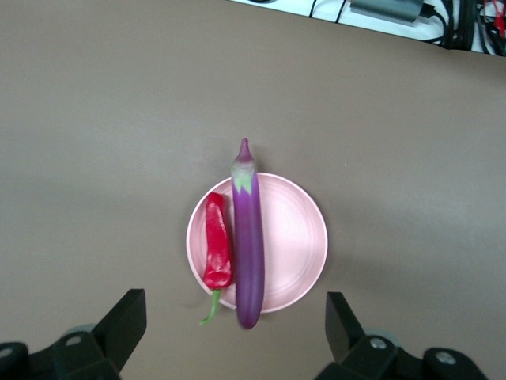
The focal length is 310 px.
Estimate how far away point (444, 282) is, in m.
0.445
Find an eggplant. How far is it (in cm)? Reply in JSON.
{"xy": [249, 237], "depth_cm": 39.1}
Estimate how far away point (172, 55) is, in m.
0.458
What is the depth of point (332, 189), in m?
0.450
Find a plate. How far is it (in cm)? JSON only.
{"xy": [297, 237], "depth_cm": 44.9}
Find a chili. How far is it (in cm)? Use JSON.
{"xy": [217, 249], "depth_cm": 42.5}
